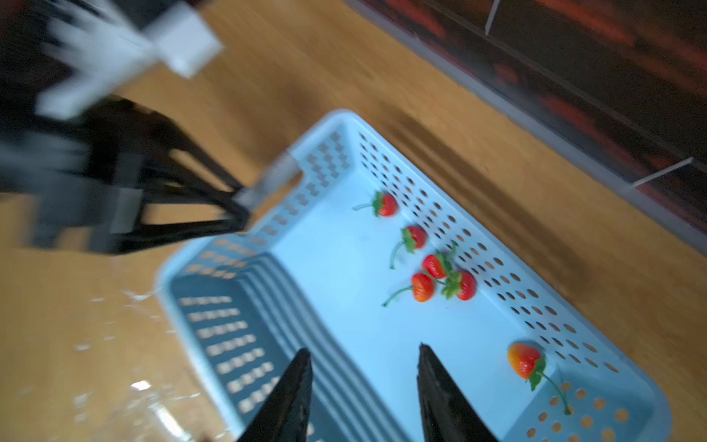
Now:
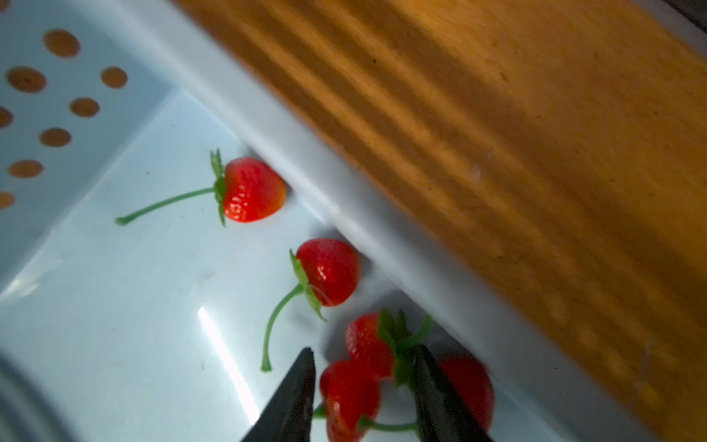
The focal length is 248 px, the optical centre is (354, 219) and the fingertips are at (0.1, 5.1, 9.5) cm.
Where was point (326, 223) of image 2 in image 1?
[412, 221]
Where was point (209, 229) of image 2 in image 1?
[368, 218]
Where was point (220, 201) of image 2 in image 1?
[376, 209]
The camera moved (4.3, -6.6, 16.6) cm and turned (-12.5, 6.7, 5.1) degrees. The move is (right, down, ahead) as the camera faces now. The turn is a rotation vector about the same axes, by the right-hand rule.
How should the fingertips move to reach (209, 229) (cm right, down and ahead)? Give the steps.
In image 1: (368, 218)
Lens distortion: small
Corrected for the turn = (368, 218) rotated by (12.5, -6.7, -5.1) degrees = (336, 163)
Disparity in x = 336 - 209 = 127 px
Pixels from centre = 336 - 354 = -18 px
Depth = (focal length * move right - pixels from centre * move ahead) / disparity = (248 * 4.3 - (-18) * 16.6) / 127 = (1066.4 - (-298.8)) / 127 = 1365.2 / 127 = 10.7 cm
Right of the camera = (x - centre x) * depth / focal length = (209 - 354) * 10.7 / 248 = -6.3 cm
Down from the camera = (y - centre y) * depth / focal length = (229 - 219) * 10.7 / 248 = 0.4 cm
Offset = (right, down, depth) - fingertips = (-6.3, 0.4, 10.7) - (0.1, 5.1, 9.5) = (-6.4, -4.7, 1.2) cm
Would the fingertips close on that exact spot? no
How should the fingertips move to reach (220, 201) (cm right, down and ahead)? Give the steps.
In image 1: (376, 209)
Lens distortion: small
Corrected for the turn = (376, 209) rotated by (12.5, -6.7, -5.1) degrees = (344, 153)
Disparity in x = 344 - 220 = 124 px
Pixels from centre = 344 - 354 = -10 px
Depth = (focal length * move right - pixels from centre * move ahead) / disparity = (248 * 4.3 - (-10) * 16.6) / 124 = (1066.4 - (-166)) / 124 = 1232.4 / 124 = 9.9 cm
Right of the camera = (x - centre x) * depth / focal length = (220 - 354) * 9.9 / 248 = -5.3 cm
Down from the camera = (y - centre y) * depth / focal length = (201 - 219) * 9.9 / 248 = -0.7 cm
Offset = (right, down, depth) - fingertips = (-5.3, -0.7, 9.9) - (0.1, 5.1, 9.5) = (-5.4, -5.8, 0.4) cm
Would the fingertips close on that exact spot? no
